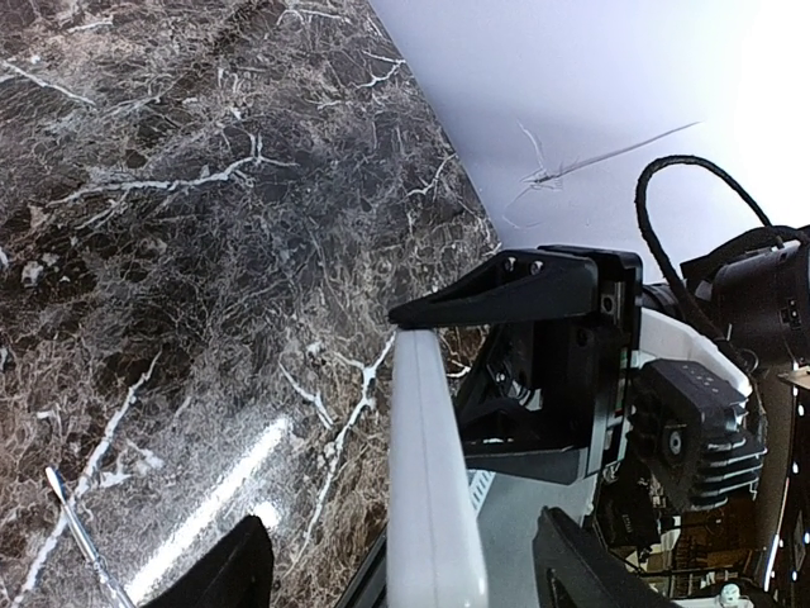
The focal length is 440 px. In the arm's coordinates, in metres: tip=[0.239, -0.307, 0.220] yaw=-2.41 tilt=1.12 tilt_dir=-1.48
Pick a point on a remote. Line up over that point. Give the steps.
Remote: pixel (424, 481)
Where the gripper would land: (136, 482)
Error right in the picture: about -0.011 m (as if seen from straight overhead; perspective puts the point's pixel right of the landing spot)
Error up in the picture: about 0.014 m
Picture right, in the arm's axes = (cos(yaw), sin(yaw)) = (cos(-2.41), sin(-2.41)) = (-0.744, -0.668)
Picture up, in the arm's axes = (-sin(yaw), cos(yaw)) = (0.668, -0.744)
Move = error right * picture right + error up * picture up = -0.011 * (-0.744, -0.668) + 0.014 * (0.668, -0.744) = (0.018, -0.003) m
Goal = tip + move = (0.239, -0.307) + (0.018, -0.003) = (0.257, -0.310) m
Length of the move = sqrt(0.018^2 + (-0.003)^2) = 0.018 m
Lined up already (within 0.02 m)? 0.018 < 0.02, so yes
